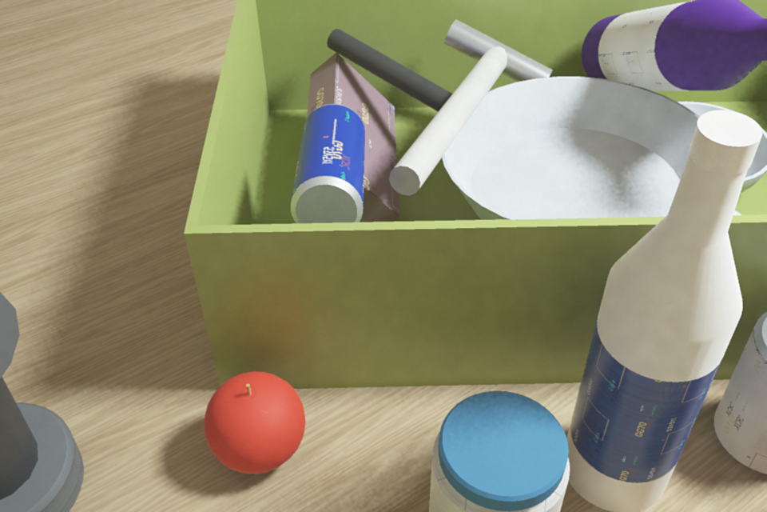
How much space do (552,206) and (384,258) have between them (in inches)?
8.51

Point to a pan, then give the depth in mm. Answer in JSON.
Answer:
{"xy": [554, 143], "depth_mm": 790}

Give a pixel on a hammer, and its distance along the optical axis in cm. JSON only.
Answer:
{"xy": [462, 102], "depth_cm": 71.4}

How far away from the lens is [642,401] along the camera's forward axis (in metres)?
0.496

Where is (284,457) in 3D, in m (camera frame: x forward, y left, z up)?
(0.583, 0.070, -0.142)

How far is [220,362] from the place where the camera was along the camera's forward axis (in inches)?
25.14

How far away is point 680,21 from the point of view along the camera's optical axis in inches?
26.70

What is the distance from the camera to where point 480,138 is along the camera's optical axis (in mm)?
780

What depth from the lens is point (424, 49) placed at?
0.894 metres

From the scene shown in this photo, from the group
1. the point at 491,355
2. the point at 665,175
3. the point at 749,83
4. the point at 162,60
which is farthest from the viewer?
the point at 162,60

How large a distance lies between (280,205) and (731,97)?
0.532 m

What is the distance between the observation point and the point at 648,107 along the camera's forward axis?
2.545 feet

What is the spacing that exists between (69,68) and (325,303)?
608mm

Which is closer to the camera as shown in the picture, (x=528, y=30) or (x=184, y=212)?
(x=184, y=212)

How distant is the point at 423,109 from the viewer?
943 mm

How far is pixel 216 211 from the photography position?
2.024 ft

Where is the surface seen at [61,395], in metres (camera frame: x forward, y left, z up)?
(0.660, 0.257, -0.111)

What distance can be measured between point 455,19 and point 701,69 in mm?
289

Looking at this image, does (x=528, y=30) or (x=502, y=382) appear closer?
(x=502, y=382)
